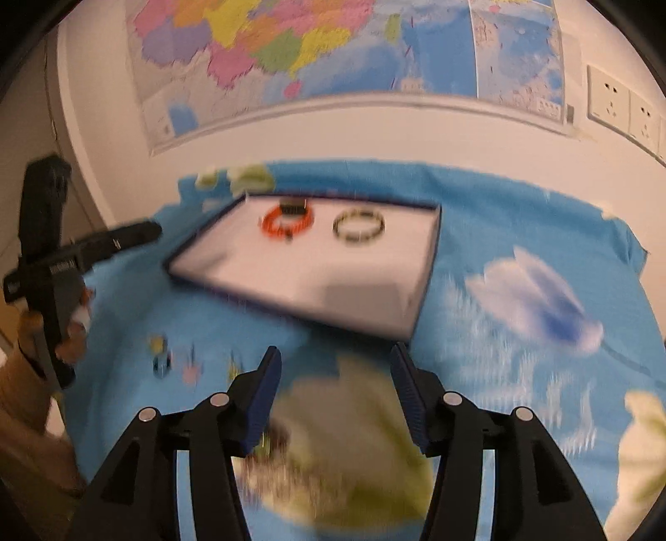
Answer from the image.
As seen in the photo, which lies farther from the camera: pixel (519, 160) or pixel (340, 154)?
pixel (340, 154)
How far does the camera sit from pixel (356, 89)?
roughly 288 millimetres
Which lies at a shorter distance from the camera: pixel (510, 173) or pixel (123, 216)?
pixel (510, 173)
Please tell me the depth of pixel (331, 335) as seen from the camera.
roughly 193 millimetres
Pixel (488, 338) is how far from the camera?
roughly 172 millimetres
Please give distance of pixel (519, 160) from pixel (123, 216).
roughly 1401 millimetres
